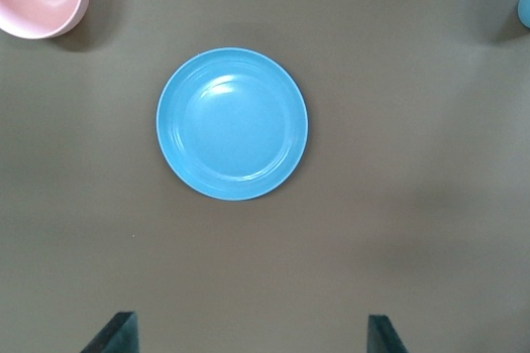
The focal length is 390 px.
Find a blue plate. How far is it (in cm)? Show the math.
Location: (231, 115)
Opposite edges: (232, 47), (232, 200)
Apparent size = 200 - 47 = 153 px
Actual size ≈ 20.0 cm
Depth = focal length * actual size / apparent size = 390 * 20.0 / 153 = 51.0 cm
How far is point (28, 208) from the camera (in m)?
0.560
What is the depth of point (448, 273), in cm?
56.5
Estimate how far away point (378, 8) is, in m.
0.500
